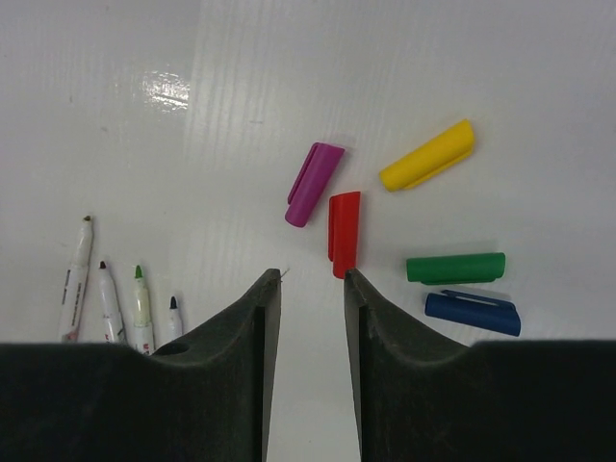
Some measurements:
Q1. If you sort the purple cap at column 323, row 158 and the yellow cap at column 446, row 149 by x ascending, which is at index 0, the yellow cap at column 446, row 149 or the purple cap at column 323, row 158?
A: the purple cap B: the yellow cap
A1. A

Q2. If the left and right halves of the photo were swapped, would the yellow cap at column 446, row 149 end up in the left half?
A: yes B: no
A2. A

